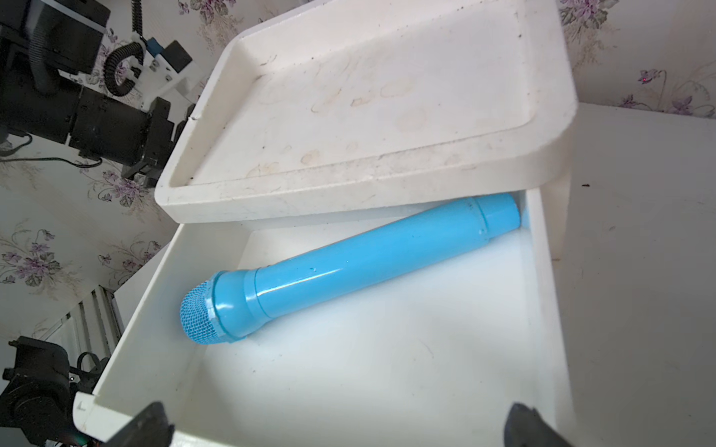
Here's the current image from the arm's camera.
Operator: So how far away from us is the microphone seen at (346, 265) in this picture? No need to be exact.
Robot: Roughly 219 mm
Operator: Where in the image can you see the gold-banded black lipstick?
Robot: Gold-banded black lipstick not found
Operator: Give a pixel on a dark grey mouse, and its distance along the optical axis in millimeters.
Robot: Dark grey mouse not visible
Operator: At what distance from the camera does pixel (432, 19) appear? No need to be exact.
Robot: Roughly 285 mm
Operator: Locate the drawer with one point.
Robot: (368, 389)
